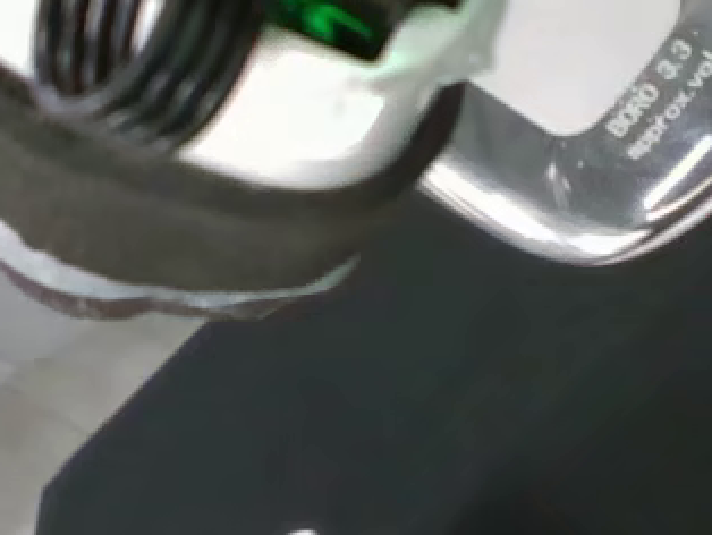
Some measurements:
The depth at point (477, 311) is 65.0 cm.
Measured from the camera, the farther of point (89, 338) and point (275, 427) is point (89, 338).
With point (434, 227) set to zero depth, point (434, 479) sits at -13.7 cm.
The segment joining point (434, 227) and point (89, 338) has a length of 54.0 cm.
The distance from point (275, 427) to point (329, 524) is 11.1 cm.
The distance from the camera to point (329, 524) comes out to 64.6 cm.
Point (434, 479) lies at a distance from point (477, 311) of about 9.2 cm.
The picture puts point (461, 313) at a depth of 66.1 cm.
